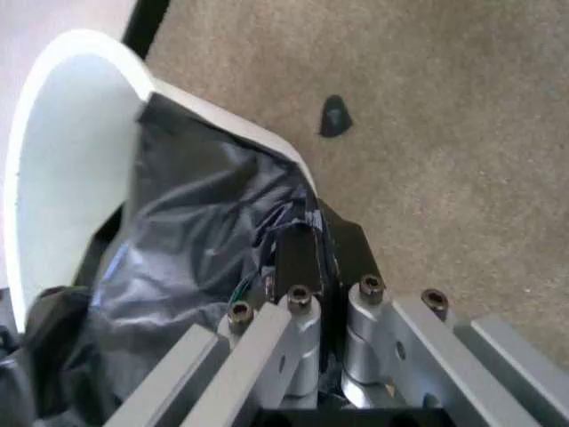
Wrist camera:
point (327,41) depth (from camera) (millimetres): 382
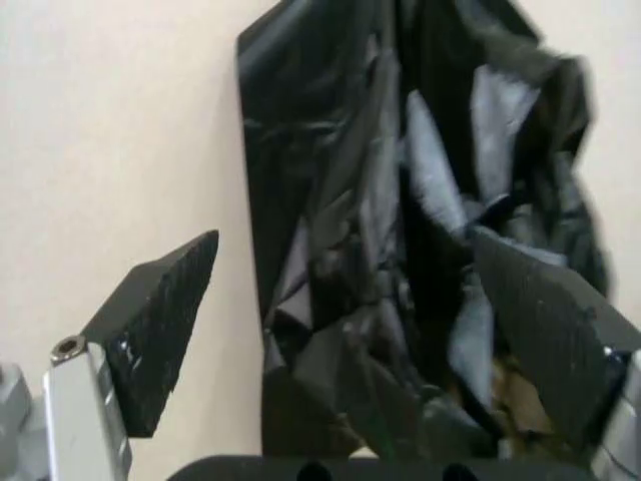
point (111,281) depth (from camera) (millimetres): 293
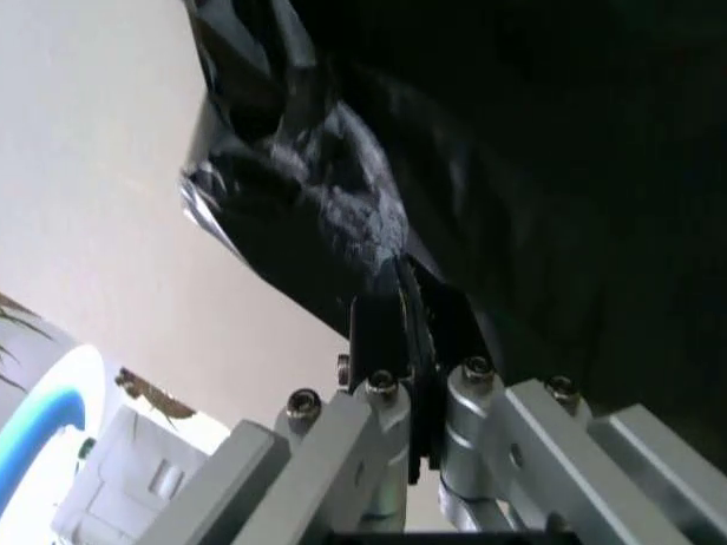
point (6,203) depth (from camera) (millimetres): 465
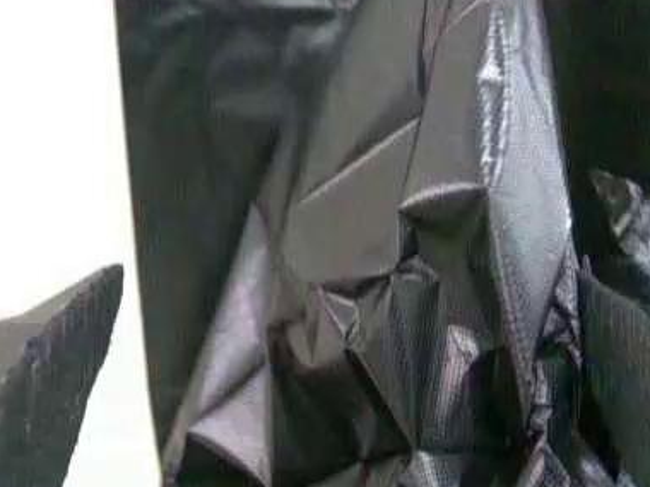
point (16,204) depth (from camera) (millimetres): 219
